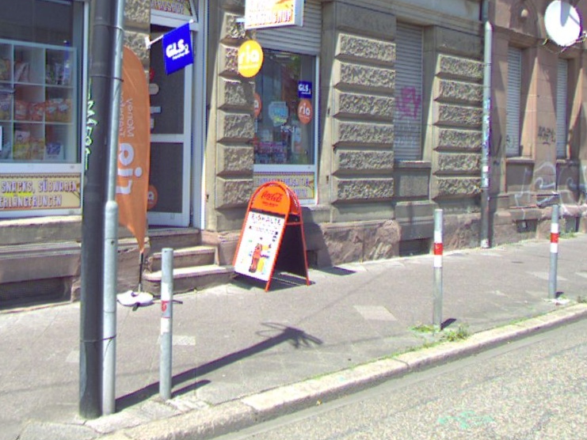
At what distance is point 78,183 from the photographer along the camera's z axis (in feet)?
24.8

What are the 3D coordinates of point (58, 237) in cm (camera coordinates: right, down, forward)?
(-215, 17, 701)

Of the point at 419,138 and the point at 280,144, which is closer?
the point at 280,144

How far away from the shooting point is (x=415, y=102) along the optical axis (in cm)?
1229

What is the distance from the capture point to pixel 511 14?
14115 mm

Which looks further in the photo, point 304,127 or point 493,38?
point 493,38

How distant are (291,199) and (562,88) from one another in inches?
336

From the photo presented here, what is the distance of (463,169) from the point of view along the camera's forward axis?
43.0ft

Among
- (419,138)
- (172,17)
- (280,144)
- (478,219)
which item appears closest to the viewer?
(172,17)

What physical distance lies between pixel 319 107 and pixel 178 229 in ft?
9.52

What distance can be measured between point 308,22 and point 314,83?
792 mm

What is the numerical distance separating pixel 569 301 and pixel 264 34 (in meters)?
4.32

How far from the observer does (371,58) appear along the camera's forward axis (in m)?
10.9

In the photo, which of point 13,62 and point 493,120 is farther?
point 493,120

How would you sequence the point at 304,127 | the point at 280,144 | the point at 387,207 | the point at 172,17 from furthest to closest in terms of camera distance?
1. the point at 387,207
2. the point at 304,127
3. the point at 280,144
4. the point at 172,17

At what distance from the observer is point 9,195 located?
693 cm

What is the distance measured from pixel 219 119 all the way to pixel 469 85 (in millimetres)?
5688

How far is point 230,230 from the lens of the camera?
8.89 meters

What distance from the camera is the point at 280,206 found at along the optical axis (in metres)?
8.67

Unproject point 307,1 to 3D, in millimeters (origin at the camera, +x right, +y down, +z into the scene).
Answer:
(178, -2695, 10150)

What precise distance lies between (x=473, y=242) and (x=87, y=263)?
760 cm

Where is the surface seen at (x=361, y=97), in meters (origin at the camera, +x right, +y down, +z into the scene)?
(0.87, -1.56, 10.73)

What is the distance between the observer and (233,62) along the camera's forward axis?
8742mm
